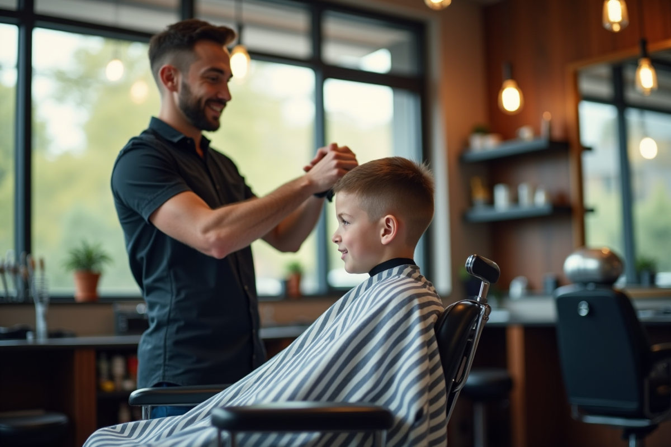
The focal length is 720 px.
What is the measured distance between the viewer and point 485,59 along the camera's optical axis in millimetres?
5758

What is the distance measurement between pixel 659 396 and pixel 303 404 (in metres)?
2.51

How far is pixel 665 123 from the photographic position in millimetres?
4504

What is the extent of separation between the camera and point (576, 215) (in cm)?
492

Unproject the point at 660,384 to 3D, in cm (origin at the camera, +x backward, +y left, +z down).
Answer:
(-319, -144, 71)

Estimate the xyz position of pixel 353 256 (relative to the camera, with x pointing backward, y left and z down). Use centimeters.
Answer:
(-153, -4, 7)

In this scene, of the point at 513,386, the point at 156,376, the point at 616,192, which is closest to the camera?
the point at 156,376

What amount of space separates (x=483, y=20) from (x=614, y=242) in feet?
7.08

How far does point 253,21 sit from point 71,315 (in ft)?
7.58

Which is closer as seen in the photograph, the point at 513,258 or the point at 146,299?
the point at 146,299

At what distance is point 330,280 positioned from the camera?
5.01 metres

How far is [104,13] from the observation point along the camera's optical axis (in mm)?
4238

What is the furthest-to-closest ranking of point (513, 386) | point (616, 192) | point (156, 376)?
point (616, 192) > point (513, 386) > point (156, 376)

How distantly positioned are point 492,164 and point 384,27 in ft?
4.39

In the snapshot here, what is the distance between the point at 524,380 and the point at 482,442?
20.6 inches

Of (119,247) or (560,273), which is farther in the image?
(560,273)

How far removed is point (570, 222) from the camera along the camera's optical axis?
500cm

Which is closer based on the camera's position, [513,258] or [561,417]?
[561,417]

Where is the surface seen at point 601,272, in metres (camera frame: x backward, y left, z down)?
(-3.37, -1.25, 0.23)

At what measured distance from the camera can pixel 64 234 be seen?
4.03m

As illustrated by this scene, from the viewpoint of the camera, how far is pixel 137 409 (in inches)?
133

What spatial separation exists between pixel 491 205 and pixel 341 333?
13.7 ft

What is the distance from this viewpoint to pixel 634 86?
4.64 metres
